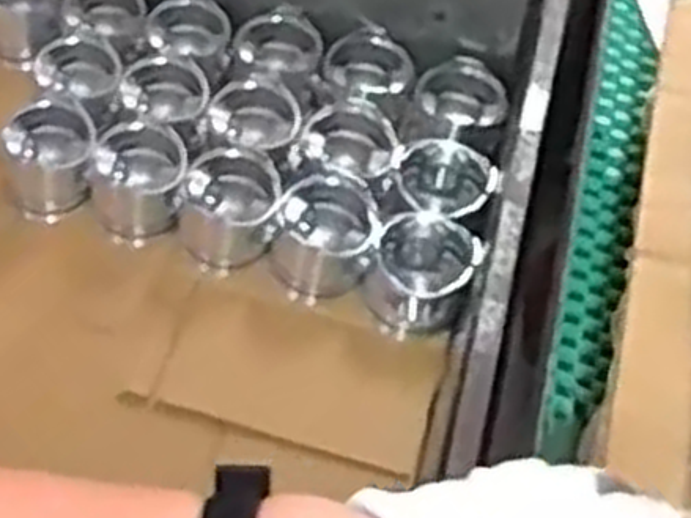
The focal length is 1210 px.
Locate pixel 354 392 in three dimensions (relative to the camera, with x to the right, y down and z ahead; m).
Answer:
(0.008, 0.125, 1.163)

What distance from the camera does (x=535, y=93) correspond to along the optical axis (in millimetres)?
1126

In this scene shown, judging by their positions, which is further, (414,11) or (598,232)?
(414,11)

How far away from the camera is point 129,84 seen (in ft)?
4.096

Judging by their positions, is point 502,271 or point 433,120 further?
point 433,120

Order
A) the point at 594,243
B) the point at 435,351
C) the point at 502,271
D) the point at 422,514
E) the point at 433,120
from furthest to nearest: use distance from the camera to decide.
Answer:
1. the point at 433,120
2. the point at 435,351
3. the point at 502,271
4. the point at 594,243
5. the point at 422,514

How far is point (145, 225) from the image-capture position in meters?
1.200

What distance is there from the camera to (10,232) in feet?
3.967

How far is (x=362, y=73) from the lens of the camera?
1320 millimetres

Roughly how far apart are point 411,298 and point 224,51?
0.373m

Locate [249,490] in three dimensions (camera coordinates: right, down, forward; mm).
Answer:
(-36, 86, 458)

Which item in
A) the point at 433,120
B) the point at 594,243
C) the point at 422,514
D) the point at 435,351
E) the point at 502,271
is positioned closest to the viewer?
the point at 422,514

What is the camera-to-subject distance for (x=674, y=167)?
2.604 ft

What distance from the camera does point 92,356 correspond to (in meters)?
1.180

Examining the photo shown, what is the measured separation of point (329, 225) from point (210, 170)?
0.423 ft

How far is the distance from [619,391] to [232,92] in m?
0.660

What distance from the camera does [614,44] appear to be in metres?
1.003

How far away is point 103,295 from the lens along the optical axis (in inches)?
46.98

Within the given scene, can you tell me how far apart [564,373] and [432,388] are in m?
0.343

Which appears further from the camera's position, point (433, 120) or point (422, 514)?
point (433, 120)

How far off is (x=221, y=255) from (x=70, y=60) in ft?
0.937

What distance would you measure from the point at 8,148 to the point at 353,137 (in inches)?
13.75

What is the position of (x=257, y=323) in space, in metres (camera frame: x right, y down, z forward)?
(-0.086, 0.063, 1.188)
